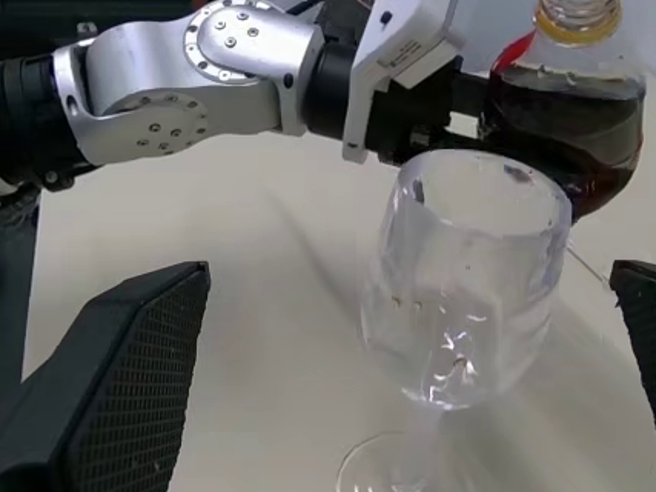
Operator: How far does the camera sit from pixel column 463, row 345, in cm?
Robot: Its depth is about 20.3 cm.
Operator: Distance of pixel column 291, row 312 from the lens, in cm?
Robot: Close to 39.7 cm.
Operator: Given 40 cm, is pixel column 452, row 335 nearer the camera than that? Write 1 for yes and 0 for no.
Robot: 1
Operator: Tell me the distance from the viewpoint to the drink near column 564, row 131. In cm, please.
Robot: Roughly 24.8 cm from the viewpoint.
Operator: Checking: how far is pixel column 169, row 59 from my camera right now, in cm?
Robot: I'd say 28.9 cm.
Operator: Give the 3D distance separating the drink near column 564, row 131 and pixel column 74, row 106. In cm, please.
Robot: Somewhere around 22.7 cm.
